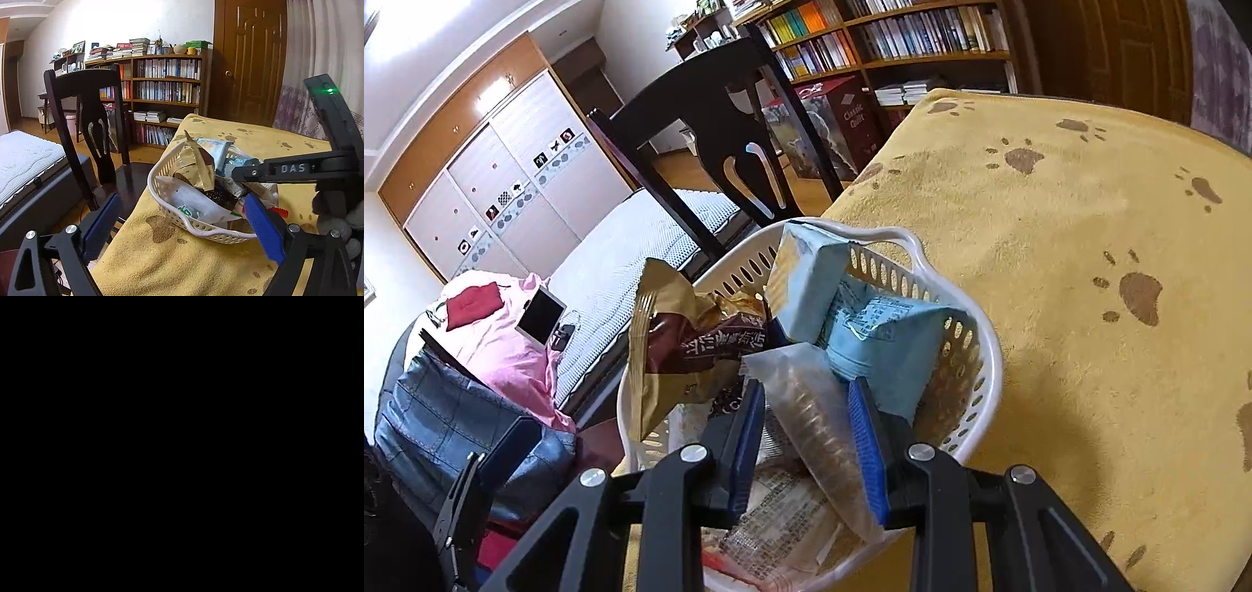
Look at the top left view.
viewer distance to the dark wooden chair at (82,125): 564 mm
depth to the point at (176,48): 1451 mm
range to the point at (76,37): 1840 mm
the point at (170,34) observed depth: 1573 mm
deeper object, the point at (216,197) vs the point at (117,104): the point at (117,104)
